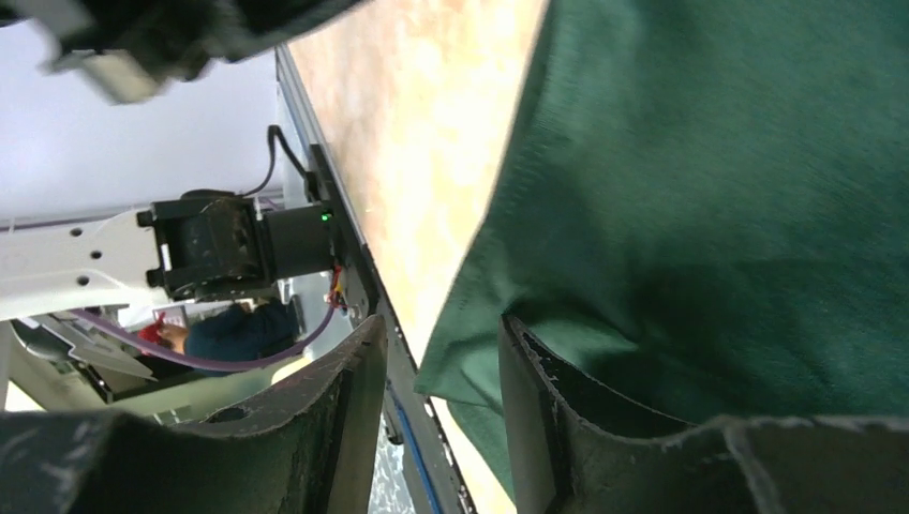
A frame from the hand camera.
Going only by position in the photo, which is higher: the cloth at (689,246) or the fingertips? the cloth at (689,246)
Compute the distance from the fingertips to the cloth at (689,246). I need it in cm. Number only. 7.5
